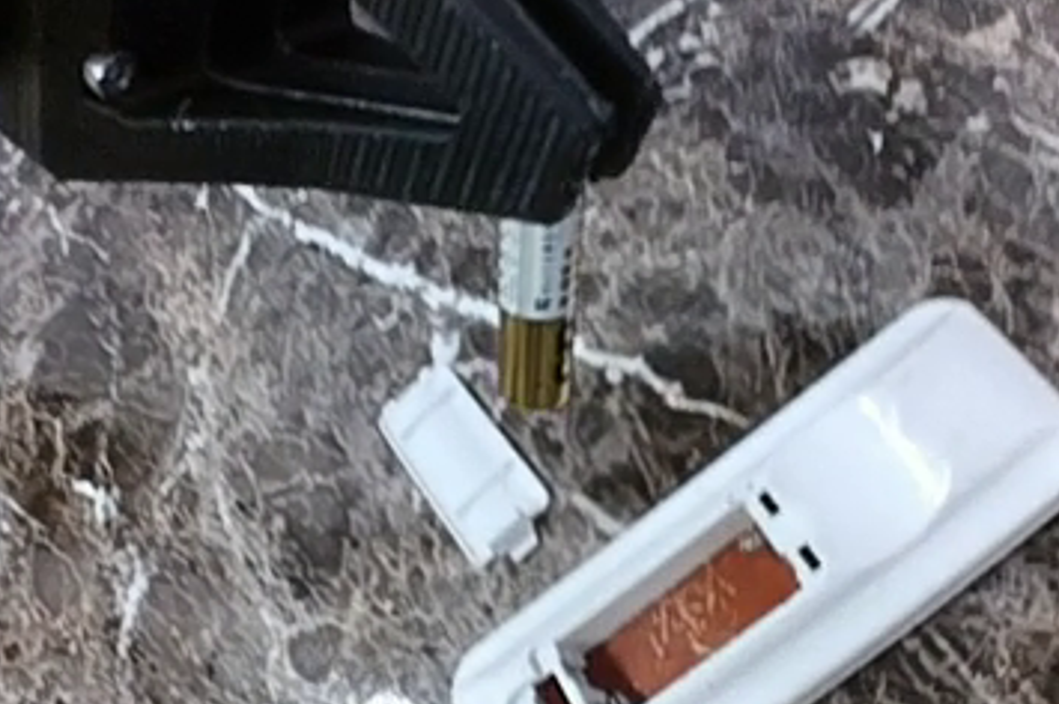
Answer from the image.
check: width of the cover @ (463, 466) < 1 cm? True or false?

False

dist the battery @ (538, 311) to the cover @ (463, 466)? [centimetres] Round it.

12 cm

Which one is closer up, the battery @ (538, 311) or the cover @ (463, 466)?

The battery

